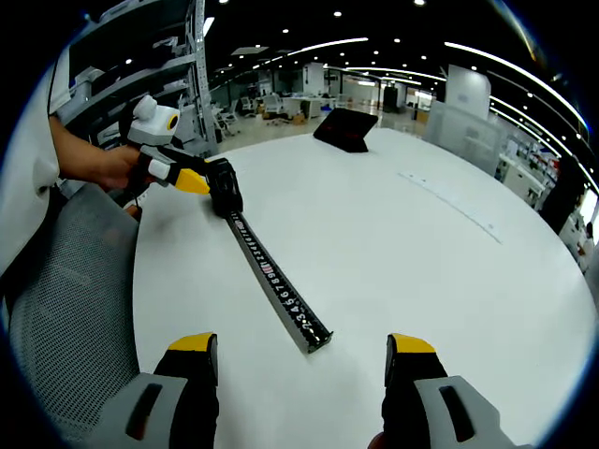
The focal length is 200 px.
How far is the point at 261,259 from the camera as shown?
0.228m

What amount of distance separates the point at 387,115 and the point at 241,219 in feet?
18.709

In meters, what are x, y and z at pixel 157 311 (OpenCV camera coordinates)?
(-0.174, 0.089, 0.180)

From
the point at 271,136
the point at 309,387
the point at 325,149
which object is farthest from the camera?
the point at 271,136

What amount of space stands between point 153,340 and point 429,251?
36.7cm

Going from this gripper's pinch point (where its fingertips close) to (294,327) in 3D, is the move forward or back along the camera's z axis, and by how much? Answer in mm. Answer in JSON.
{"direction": "forward", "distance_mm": 48}

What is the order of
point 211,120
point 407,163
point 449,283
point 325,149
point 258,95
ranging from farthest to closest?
1. point 258,95
2. point 211,120
3. point 325,149
4. point 407,163
5. point 449,283

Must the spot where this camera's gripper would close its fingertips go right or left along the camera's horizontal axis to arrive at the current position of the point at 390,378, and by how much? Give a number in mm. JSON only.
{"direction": "right", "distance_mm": 34}

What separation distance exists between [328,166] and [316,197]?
134mm

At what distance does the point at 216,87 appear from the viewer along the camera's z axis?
160.16 inches

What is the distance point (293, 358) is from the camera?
0.504 ft

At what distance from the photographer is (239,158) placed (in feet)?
1.667

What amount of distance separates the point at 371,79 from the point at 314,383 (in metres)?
6.780

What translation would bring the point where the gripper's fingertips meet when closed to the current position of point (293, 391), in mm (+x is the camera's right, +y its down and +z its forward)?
(-12, 68, 6)

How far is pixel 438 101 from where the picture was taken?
26.93 inches

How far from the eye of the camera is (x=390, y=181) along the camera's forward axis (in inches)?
14.80

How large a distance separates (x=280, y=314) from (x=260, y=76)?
661.3cm

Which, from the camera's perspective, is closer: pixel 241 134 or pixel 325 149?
pixel 325 149

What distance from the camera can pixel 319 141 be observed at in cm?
57.8

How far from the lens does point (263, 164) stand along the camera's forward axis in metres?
0.455

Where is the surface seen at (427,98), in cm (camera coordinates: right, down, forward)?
(352.1, -393.9, 370.4)

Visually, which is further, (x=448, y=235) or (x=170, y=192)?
(x=170, y=192)

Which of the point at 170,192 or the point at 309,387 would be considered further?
the point at 170,192

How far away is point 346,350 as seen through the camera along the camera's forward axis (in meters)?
0.158

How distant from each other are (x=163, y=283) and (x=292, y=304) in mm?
175

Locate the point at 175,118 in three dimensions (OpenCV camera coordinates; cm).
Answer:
(-19.8, -18.8, 22.1)

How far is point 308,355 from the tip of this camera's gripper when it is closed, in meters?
0.053
